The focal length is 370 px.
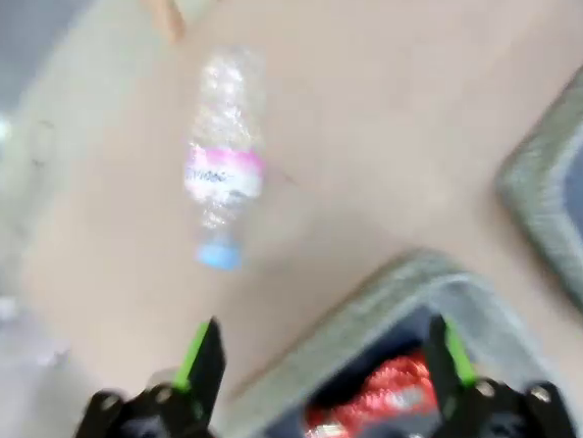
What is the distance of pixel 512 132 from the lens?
271 millimetres

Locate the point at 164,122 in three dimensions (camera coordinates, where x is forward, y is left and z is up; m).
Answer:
(0.316, 0.116, 0.088)

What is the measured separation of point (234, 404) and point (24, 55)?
40.60 inches

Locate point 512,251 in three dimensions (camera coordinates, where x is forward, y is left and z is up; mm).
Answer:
(277, -189, -27)

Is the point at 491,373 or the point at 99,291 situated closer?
the point at 491,373

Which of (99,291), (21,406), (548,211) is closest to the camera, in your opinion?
(548,211)

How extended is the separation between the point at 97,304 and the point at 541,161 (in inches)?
16.63

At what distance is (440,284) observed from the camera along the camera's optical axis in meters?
0.206

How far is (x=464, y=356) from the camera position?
4.04 inches

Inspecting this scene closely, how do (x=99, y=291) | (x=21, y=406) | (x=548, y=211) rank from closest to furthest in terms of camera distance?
(x=548, y=211) → (x=99, y=291) → (x=21, y=406)

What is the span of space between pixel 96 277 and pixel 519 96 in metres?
0.440

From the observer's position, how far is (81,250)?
1.129ft

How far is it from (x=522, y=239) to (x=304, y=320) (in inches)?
8.00

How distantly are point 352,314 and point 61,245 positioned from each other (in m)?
0.310

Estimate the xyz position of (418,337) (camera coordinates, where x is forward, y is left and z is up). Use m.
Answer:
(0.289, -0.107, -0.100)

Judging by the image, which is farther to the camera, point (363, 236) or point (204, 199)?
point (363, 236)

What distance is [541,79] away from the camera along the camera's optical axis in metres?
0.263

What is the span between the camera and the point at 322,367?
0.744ft

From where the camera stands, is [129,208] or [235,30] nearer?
[235,30]

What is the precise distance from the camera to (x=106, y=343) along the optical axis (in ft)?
1.150

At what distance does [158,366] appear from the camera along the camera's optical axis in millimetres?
341

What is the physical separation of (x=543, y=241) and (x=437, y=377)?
0.634ft

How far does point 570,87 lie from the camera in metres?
0.257
